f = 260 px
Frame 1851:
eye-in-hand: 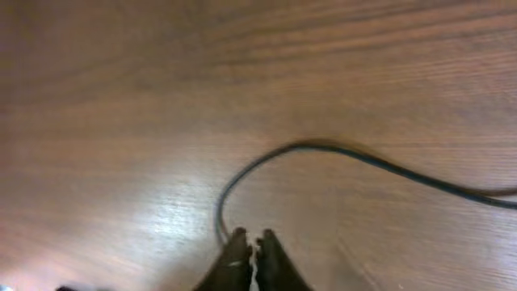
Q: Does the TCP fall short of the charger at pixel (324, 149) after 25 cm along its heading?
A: No
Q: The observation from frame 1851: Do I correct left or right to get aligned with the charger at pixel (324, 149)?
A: Right
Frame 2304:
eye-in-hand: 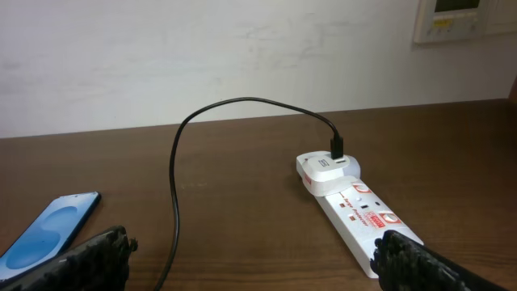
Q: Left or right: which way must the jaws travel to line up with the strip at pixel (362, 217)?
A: Right
